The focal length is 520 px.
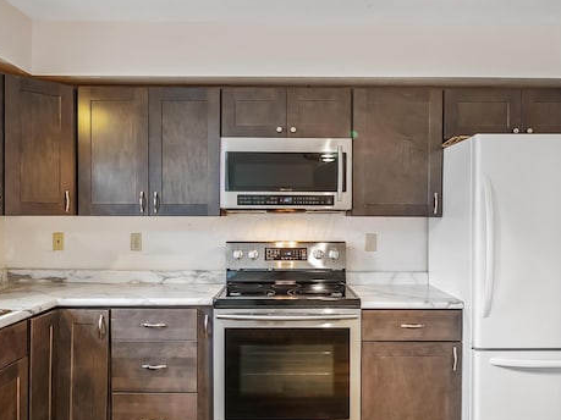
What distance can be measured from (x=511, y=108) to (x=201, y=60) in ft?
5.67

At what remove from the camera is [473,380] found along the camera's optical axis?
8.00ft

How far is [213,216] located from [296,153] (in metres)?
0.64

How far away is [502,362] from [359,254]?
3.57 ft

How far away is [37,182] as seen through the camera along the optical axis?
273 cm

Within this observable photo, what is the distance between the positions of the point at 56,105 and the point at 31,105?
14 centimetres

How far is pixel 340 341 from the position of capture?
256cm

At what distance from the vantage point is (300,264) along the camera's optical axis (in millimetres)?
3062

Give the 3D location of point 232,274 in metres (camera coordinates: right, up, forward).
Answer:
(-0.28, -0.38, 3.07)

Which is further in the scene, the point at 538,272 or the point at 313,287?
the point at 313,287

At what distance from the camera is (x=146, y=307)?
2.60m

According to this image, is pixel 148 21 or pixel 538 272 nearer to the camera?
pixel 538 272

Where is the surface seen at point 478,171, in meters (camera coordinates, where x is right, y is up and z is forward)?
(0.91, 0.18, 2.41)

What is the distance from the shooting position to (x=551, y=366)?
7.78 ft

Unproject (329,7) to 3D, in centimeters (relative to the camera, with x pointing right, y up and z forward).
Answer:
(24, 101, 264)

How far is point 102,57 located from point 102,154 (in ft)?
1.70

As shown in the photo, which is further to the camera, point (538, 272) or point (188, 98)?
point (188, 98)

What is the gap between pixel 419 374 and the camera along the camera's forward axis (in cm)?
258

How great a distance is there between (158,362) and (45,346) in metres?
0.53

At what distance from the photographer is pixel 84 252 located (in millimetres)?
3242

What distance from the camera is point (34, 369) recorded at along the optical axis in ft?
7.76
